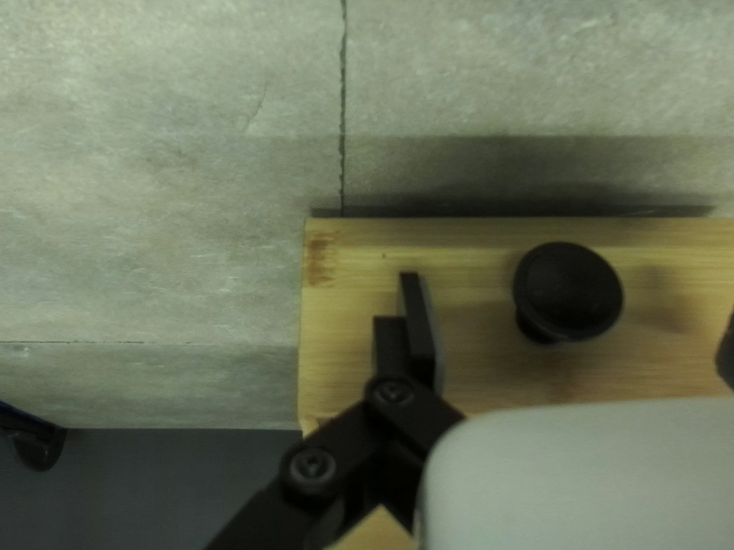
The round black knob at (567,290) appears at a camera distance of 16.5 centimetres.
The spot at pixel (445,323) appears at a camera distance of 16.9 centimetres.
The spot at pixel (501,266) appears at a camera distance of 17.7 centimetres.
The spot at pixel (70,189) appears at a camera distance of 19.0 centimetres.
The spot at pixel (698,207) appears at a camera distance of 20.7 centimetres.
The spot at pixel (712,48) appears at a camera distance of 14.0 centimetres.
